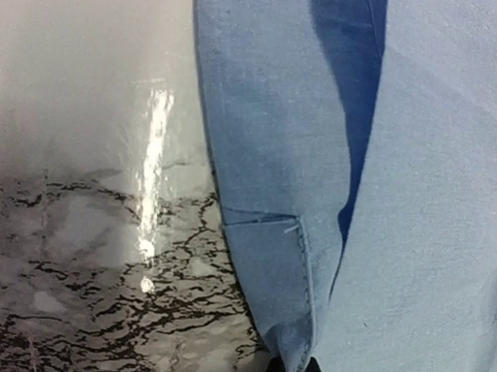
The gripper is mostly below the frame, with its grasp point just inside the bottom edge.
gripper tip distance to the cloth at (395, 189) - 73 mm.
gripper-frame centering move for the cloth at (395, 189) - Right 37 mm, up 42 mm.
